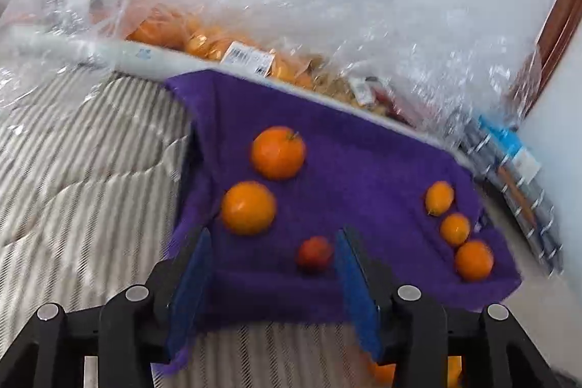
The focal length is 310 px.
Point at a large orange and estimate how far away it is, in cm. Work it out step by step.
Position in the image: (279, 150)
Edges: (250, 153), (305, 153)
Apparent span = 305 − 250 = 55 px
Real span ≈ 4.2 cm
Depth = focal length × real span / apparent span = 310 × 4.2 / 55 = 23.7 cm
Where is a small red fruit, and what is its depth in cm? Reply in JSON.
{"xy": [316, 251], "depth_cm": 19.1}
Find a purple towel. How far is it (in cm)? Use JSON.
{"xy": [364, 175], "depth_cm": 30.4}
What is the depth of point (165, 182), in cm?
21.7
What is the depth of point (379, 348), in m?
0.06
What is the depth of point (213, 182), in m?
0.21
